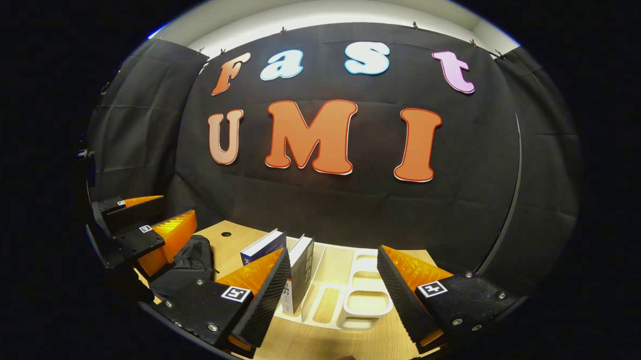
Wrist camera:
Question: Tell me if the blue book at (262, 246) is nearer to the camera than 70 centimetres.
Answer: Yes.

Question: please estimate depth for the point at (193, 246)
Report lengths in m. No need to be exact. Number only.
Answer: 0.44

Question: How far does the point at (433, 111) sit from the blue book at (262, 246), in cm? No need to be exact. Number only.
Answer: 67

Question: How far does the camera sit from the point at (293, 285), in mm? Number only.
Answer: 282

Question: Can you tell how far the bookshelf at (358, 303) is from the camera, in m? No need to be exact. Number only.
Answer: 0.23

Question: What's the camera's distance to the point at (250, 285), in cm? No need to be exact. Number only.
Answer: 8

